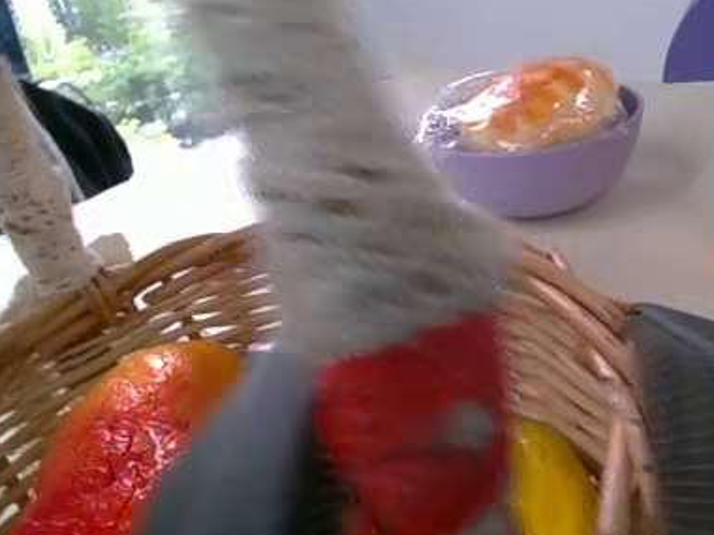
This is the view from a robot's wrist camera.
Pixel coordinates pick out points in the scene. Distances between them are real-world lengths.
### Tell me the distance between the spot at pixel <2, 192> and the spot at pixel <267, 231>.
It's about 169 mm.

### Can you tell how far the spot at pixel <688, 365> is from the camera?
Looks like 76 mm.

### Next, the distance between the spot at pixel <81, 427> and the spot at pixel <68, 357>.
About 52 mm.

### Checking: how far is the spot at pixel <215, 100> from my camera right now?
The depth is 62 mm.

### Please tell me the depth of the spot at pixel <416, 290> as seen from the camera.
Approximately 61 mm.

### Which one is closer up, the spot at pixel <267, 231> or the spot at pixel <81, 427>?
I'd say the spot at pixel <267, 231>.

